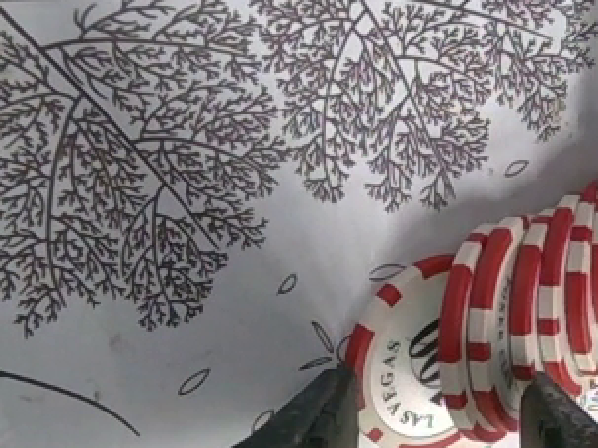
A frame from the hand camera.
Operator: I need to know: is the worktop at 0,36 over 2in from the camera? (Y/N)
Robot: Y
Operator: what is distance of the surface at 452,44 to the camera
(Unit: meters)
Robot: 0.145m
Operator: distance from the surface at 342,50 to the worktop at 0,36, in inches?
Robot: 1.9in
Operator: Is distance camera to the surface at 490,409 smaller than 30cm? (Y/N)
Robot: Y
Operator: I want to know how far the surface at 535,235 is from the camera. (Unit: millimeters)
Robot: 150mm
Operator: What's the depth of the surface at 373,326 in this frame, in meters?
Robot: 0.150m
